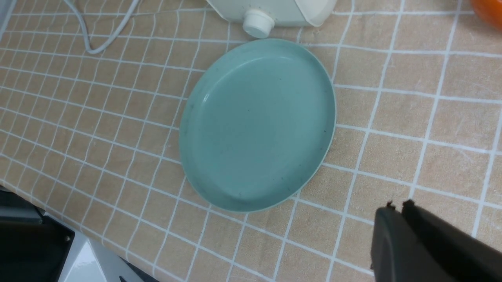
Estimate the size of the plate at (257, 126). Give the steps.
Actual span ≈ 18.8 cm
Edge pixels: (213, 204), (301, 46)
Span in pixels = sqrt((301 - 213)^2 + (204 - 46)^2) = 181 px
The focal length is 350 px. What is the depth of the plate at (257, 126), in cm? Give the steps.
Depth = focal length * actual span / span in pixels = 350 * 18.8 / 181 = 36.4 cm
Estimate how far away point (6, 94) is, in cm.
69.6
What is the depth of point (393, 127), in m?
0.315
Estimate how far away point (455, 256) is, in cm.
8.3
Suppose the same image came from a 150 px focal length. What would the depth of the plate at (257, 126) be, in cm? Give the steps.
Depth = focal length * actual span / span in pixels = 150 * 18.8 / 181 = 15.6 cm
